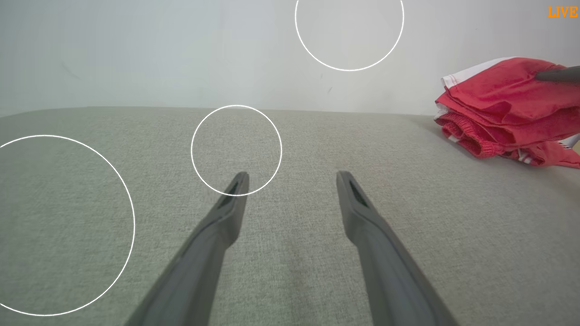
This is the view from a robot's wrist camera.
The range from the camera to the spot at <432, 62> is 21.9 inches.
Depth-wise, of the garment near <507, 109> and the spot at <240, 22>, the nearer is the garment near <507, 109>.
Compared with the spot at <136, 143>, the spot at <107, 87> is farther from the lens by 8.1 inches.
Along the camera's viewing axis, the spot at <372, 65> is 20.8 inches out.
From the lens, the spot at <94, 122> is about 10.6 inches away.
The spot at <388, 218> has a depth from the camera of 7.2 inches.
